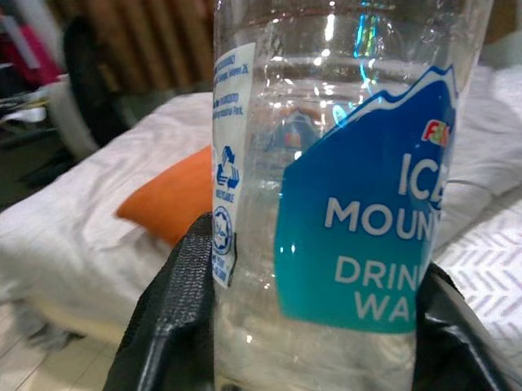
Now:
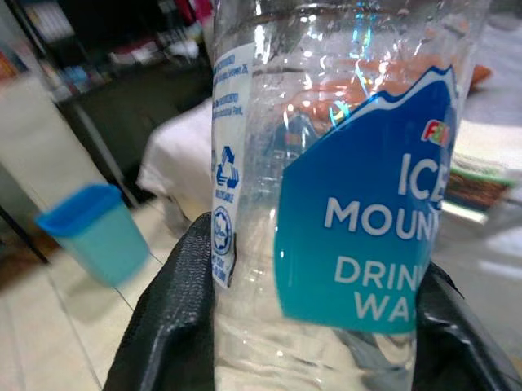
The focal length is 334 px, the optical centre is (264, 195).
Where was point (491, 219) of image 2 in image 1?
hidden
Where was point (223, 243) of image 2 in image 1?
moved
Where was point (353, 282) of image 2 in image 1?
moved
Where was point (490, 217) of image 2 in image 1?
hidden
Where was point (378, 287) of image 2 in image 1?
moved
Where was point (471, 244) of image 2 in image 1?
hidden
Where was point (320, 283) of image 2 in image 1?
moved
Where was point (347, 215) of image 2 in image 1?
moved
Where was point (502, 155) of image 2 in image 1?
hidden
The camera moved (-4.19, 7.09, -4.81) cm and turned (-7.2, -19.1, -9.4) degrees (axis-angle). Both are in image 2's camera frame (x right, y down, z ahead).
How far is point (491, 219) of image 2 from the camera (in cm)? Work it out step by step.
Same point in image 1: hidden, so can't triangulate
Estimated depth ≈ 44.4 cm
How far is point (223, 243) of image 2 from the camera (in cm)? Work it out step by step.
Same point in image 1: it moved, so can't triangulate
Estimated depth ≈ 6.5 cm
